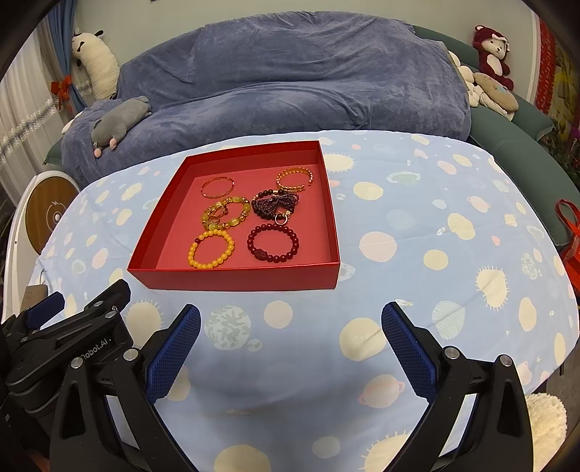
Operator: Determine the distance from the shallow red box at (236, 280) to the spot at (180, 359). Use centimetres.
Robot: 14.4cm.
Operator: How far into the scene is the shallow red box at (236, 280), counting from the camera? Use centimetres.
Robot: 21.9cm.
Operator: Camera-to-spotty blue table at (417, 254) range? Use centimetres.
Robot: 24.7cm.
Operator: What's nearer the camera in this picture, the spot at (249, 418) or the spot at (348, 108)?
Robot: The spot at (249, 418).
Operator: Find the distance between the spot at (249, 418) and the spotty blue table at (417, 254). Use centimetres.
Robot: 25.9cm.
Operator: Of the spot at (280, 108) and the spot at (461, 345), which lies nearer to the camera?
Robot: The spot at (461, 345).
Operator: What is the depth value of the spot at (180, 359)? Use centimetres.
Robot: 7.6cm.
